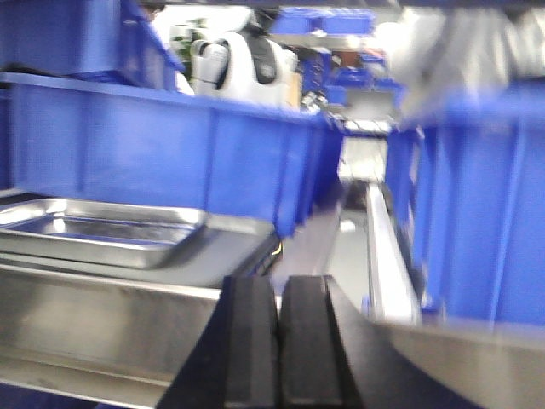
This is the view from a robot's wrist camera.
- the point at column 459, row 142 z-depth: 11 inches
- farther object (the silver tray @ column 103, row 227 | the point at column 231, row 35): the point at column 231, row 35
- deeper of the point at column 487, row 132 and the point at column 249, row 309: the point at column 487, row 132
- the point at column 269, row 338 depth: 3 inches
- distance camera to the point at column 472, row 183: 11 inches
- line length the silver tray @ column 103, row 227 to the point at column 20, row 326: 9 inches
- estimated depth of the point at column 20, row 326: 13 inches
